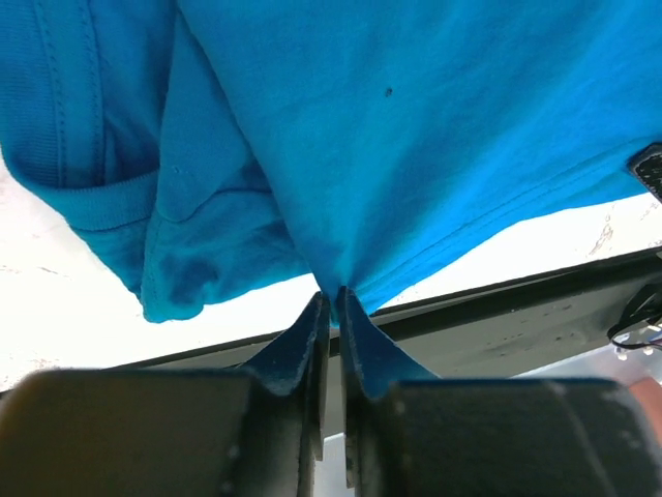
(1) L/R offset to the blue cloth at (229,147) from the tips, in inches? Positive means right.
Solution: -1.1
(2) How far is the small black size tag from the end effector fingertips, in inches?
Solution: 5.3
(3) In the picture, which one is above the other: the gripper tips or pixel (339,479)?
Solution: the gripper tips
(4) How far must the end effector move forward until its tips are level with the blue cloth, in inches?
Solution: 0.4
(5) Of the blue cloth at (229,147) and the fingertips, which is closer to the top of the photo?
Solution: the blue cloth at (229,147)
